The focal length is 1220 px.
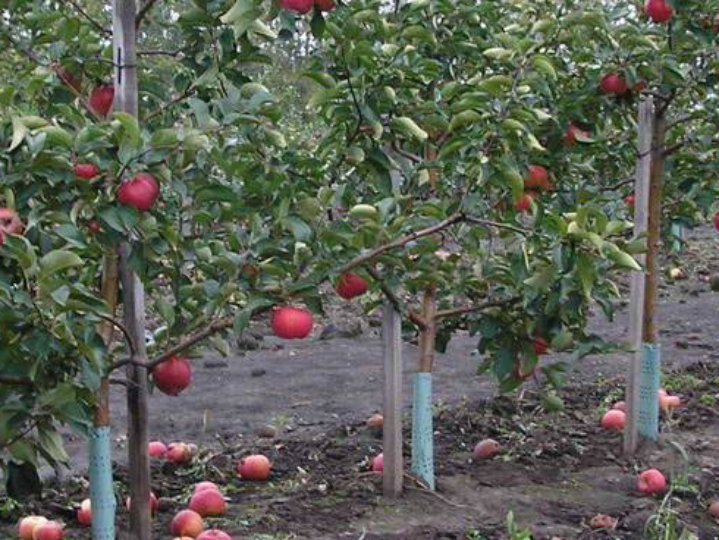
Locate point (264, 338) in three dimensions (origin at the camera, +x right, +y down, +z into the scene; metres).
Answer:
(-0.72, 0.52, 9.25)

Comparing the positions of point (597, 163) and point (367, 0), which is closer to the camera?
point (367, 0)

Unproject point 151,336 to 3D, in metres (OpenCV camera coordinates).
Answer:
(-0.65, 0.21, 3.80)

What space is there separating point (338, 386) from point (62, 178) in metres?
4.62

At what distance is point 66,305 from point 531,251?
1523 millimetres

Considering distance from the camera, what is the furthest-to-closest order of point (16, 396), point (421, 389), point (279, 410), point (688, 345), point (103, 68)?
point (688, 345)
point (279, 410)
point (421, 389)
point (103, 68)
point (16, 396)

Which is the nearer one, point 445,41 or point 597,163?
point 445,41

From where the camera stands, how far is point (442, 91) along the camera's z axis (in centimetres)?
403

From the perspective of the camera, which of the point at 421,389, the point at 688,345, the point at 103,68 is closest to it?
the point at 103,68

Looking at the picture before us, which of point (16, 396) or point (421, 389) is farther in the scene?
point (421, 389)

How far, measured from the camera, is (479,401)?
681 centimetres

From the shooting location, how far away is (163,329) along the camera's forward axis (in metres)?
3.67

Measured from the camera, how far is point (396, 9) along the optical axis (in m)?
4.46

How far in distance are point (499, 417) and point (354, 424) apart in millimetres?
752

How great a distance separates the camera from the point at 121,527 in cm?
412

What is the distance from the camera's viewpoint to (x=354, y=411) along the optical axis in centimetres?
673

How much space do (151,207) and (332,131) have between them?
99 cm

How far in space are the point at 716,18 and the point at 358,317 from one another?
505 centimetres

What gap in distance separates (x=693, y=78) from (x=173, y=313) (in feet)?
8.92

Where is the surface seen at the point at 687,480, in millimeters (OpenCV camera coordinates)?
(1276, 823, 4944)

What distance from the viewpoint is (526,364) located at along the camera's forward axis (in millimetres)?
4037

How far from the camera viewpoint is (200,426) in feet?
20.8

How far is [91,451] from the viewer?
369cm
